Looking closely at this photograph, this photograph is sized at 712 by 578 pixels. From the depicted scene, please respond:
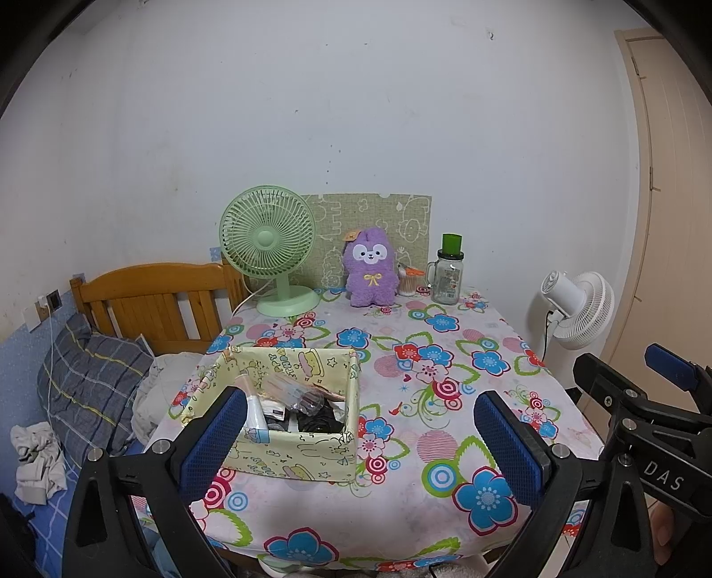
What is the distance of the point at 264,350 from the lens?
0.37m

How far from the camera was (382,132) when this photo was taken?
0.64 meters

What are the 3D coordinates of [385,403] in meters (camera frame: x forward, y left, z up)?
(0.407, -0.041, -0.143)

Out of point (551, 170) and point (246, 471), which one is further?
point (551, 170)

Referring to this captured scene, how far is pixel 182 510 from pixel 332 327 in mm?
579

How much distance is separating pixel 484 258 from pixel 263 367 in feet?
2.46

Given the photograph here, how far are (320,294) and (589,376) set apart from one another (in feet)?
2.41

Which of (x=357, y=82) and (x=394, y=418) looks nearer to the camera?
(x=394, y=418)

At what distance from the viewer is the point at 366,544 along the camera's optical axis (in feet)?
0.68

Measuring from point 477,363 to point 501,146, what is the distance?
66.9 centimetres

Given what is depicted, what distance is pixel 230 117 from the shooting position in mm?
588

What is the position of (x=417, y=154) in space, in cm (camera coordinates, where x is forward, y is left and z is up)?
(67.6, -16.7, 44.4)

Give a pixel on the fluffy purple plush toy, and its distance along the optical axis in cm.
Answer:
(370, 271), 69.7 cm

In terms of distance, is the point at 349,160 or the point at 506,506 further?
the point at 349,160

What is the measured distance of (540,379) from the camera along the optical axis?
16.65 inches

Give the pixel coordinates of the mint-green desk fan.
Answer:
(269,249)

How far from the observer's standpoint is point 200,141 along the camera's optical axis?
1.995 ft

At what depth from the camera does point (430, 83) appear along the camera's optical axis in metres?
0.57

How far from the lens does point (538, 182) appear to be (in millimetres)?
700

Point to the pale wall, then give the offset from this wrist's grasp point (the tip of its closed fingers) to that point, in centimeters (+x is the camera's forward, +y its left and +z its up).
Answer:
(400, 111), offset (48.5, -11.9, 59.5)
